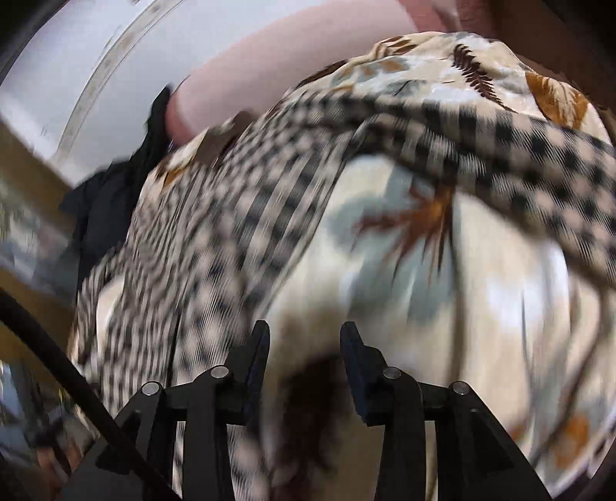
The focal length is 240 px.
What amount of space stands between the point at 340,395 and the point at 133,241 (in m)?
0.52

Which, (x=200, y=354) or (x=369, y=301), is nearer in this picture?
(x=369, y=301)

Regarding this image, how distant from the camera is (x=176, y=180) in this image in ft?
1.58

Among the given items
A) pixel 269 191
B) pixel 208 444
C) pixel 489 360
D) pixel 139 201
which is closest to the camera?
pixel 208 444

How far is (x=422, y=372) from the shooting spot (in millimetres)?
110

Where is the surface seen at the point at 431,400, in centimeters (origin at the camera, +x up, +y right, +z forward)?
(-4.8, 4.5, 6.6)

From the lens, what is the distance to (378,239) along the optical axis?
164 mm

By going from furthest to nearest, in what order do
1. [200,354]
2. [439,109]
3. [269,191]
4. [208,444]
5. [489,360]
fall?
1. [269,191]
2. [200,354]
3. [439,109]
4. [489,360]
5. [208,444]

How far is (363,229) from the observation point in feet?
0.57

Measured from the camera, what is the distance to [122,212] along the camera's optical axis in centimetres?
49.4

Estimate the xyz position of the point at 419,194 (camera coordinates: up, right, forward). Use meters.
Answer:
(0.058, 0.093, 0.169)

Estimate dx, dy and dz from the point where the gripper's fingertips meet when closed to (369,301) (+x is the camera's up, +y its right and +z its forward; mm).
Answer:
(14, 41, 18)

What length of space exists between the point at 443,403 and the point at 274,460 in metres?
0.12

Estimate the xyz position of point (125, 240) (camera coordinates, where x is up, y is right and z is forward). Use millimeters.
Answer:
(64, -451, 471)

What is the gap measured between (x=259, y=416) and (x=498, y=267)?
178 millimetres

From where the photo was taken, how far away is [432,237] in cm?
14.6

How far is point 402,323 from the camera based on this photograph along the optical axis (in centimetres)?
13.0

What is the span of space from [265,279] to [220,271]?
0.05 metres

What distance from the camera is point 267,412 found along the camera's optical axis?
0.448ft

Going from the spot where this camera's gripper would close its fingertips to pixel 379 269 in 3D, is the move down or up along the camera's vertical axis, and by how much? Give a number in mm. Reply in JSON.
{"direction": "up", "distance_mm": 34}

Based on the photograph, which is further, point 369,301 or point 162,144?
point 162,144

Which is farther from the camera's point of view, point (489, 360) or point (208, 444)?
point (489, 360)

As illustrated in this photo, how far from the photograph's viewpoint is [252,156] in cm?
28.2

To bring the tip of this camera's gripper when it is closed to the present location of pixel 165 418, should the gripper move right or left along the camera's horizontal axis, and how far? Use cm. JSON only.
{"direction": "left", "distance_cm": 4.9}

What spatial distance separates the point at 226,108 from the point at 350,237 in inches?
20.90

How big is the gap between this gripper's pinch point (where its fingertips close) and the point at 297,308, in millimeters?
39

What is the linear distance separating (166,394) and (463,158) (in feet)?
0.66
